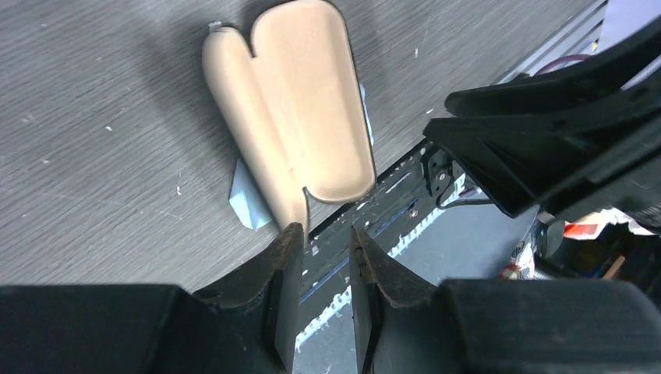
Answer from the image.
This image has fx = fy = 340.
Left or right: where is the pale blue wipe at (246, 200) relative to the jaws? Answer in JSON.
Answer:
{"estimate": "left"}
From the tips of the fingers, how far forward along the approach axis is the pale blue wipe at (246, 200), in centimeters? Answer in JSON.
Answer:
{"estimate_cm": 8.0}
